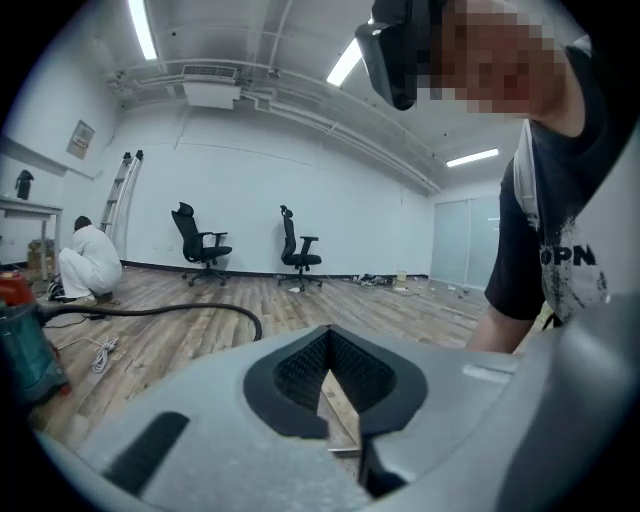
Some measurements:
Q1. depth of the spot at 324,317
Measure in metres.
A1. 1.24

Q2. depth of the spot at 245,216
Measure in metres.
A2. 2.19

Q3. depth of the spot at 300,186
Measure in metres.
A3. 2.53

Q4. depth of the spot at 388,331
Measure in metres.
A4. 1.06

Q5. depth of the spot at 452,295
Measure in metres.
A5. 2.19

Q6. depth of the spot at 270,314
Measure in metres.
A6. 1.17

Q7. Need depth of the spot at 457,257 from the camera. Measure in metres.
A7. 3.39

